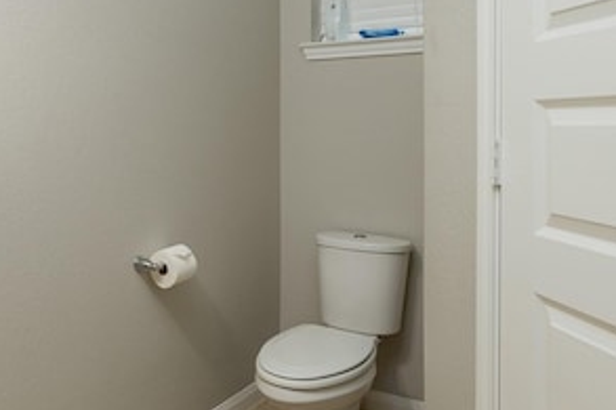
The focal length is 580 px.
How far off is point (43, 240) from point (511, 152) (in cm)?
119

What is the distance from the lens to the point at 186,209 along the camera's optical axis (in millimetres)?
2036

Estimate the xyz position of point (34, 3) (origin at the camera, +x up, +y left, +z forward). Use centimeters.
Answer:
(54, 73, 144)

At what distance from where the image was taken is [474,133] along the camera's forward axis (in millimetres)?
1267

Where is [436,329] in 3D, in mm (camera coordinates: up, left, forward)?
(-280, -294, 1473)

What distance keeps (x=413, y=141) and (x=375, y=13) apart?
1.85 ft

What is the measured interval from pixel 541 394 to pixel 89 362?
120cm

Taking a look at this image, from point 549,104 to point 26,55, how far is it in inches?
49.0

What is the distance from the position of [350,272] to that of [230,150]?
64 centimetres

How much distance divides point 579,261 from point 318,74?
1574mm

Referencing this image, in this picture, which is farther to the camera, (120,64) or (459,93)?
(120,64)

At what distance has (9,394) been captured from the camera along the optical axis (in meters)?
1.51

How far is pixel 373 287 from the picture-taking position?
2230 mm

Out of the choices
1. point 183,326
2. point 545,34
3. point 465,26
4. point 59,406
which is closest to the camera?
point 545,34

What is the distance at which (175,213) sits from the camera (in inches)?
78.4

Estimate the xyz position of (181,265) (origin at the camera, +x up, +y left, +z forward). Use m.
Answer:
(-0.18, 0.41, 1.87)

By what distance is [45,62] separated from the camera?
1.49 m

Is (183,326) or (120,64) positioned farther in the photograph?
(183,326)

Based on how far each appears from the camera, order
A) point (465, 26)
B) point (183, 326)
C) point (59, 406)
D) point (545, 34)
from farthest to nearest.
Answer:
1. point (183, 326)
2. point (59, 406)
3. point (465, 26)
4. point (545, 34)

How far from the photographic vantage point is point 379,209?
93.4 inches

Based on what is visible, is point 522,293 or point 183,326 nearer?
point 522,293

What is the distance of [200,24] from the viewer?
202 cm

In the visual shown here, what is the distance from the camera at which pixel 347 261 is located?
225 centimetres
